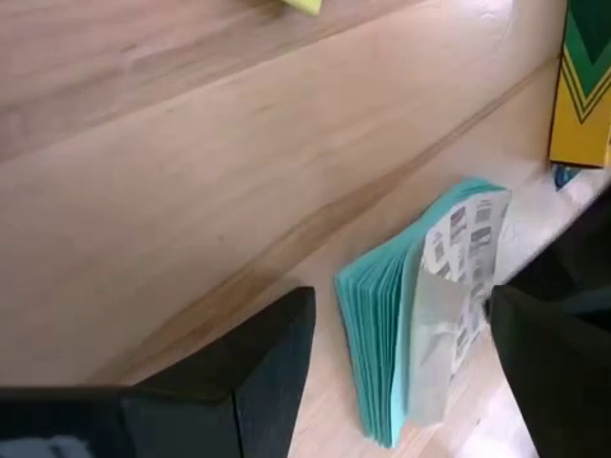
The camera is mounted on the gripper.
### Could you tell me how far to the left or right the packet near 423,305 is from the fingers?
right: 0.3 in

### How far is it, along the gripper's heading, from the fingertips to the packet near 423,305?
0.6 in

### I'd like to know the vertical offset, gripper frame, from my fingers' line to the packet near 423,305.
down: 0.4 in

